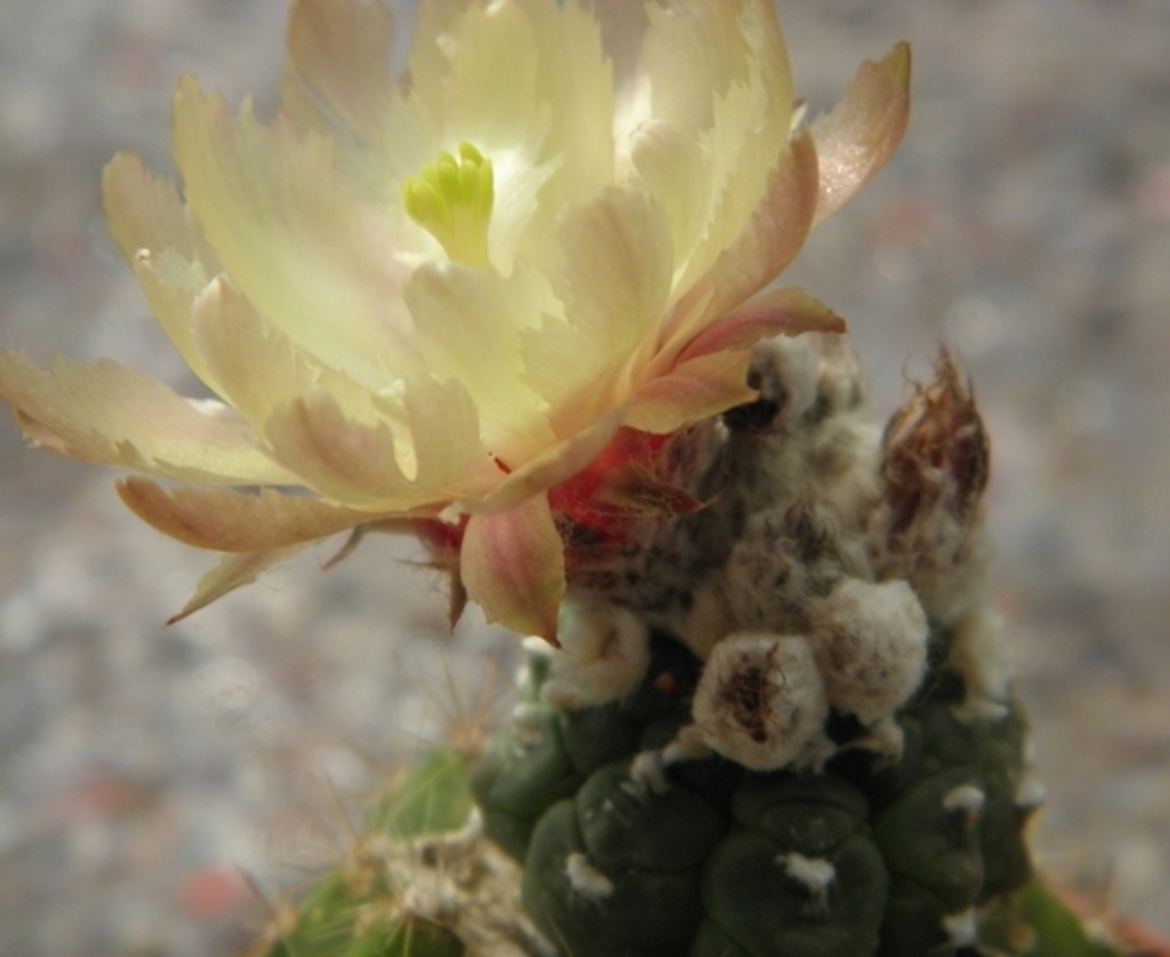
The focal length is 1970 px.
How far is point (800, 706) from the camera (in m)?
0.09
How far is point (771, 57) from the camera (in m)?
0.08
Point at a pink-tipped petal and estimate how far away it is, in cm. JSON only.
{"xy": [234, 517], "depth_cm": 7.9}
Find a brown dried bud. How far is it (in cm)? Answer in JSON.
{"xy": [935, 455], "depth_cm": 9.5}
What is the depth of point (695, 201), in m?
0.08
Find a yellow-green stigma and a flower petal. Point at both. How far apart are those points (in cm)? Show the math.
Yellow-green stigma: pixel (455, 203), depth ~ 8.8 cm
Flower petal: pixel (297, 238), depth ~ 9.0 cm
Offset across the image ~ 0.7 cm
Depth offset = 9.0 - 8.8 = 0.2 cm
Total distance = sqrt(offset across the image**2 + depth offset**2) = sqrt(0.7**2 + 0.2**2) = 0.7 cm
